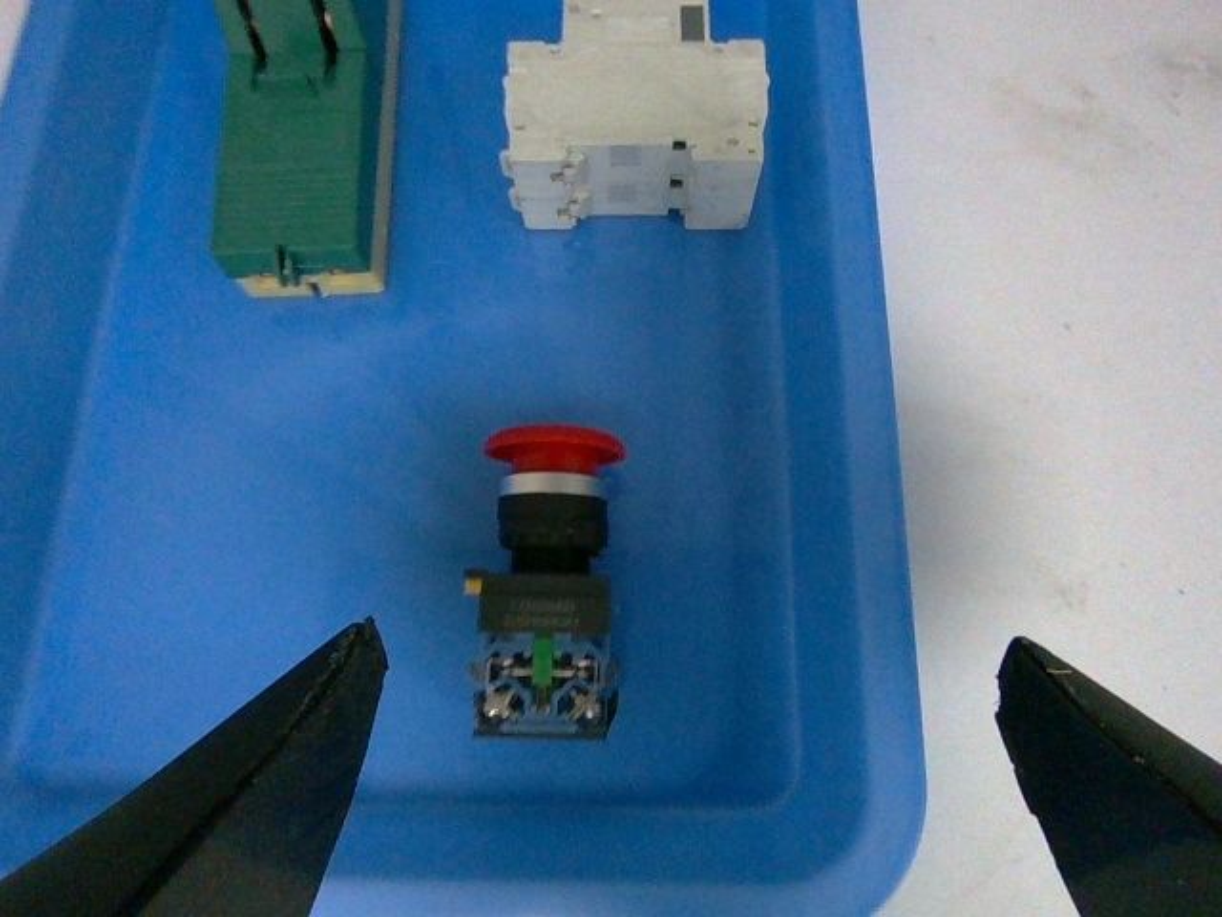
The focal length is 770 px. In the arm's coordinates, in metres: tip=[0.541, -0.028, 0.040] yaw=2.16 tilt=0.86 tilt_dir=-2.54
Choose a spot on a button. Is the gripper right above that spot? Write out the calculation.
Button: at (547, 572)
Where the gripper would land: (641, 685)
Gap right in the image ≈ -0.024 m
Gap up in the image ≈ 0.025 m
Image right, in the arm's axes = (cos(yaw), sin(yaw)) = (cos(2.16), sin(2.16)) = (-0.556, 0.831)
Image up, in the arm's axes = (-sin(yaw), cos(yaw)) = (-0.831, -0.556)
Move = gap right × image right + gap up × image up = -0.024 × (-0.556, 0.831) + 0.025 × (-0.831, -0.556) = (-0.007, -0.034) m
Target = tip + move = (0.541, -0.028) + (-0.007, -0.034) = (0.534, -0.062) m
Length of the move = √((-0.007)² + (-0.034)²) = 0.035 m
Lined up (within 0.02 m)? 0.035 ≥ 0.02, so no
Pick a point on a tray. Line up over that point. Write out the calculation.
Tray: at (153, 535)
Where the gripper would land: (641, 685)
Gap right in the image ≈ -0.144 m
Gap up in the image ≈ 0.040 m
Image right, in the arm's axes = (cos(yaw), sin(yaw)) = (cos(2.16), sin(2.16)) = (-0.556, 0.831)
Image up, in the arm's axes = (-sin(yaw), cos(yaw)) = (-0.831, -0.556)
Move = gap right × image right + gap up × image up = -0.144 × (-0.556, 0.831) + 0.040 × (-0.831, -0.556) = (0.047, -0.142) m
Target = tip + move = (0.541, -0.028) + (0.047, -0.142) = (0.588, -0.170) m
Length of the move = √(0.047² + (-0.142)²) = 0.150 m
Lined up before moving (within 0.02 m)? 0.150 ≥ 0.02, so no
